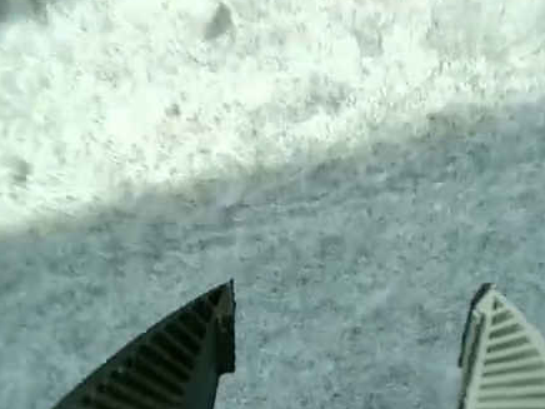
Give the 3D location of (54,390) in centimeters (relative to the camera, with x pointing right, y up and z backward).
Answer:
(-8.0, -6.8, -20.4)

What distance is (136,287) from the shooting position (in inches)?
7.75

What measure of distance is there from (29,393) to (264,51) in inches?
5.86

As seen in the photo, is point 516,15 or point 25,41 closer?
point 516,15

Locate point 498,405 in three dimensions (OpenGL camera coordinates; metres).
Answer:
(0.035, -0.031, -0.087)

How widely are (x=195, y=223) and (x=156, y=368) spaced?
0.10 metres

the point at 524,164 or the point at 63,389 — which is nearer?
the point at 524,164

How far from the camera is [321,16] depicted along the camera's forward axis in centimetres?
17.9

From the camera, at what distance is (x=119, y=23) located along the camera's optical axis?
0.19 metres

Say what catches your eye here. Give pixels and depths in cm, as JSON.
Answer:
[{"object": "carpet", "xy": [243, 110], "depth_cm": 18.6}]

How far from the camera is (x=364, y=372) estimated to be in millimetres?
188

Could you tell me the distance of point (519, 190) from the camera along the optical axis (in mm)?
177

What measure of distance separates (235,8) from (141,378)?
0.416 ft

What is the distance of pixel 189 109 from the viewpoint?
18.8cm

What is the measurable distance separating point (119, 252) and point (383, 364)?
98mm

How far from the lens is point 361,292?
186 mm

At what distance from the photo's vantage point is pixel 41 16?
19.1 centimetres

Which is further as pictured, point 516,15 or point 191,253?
point 191,253
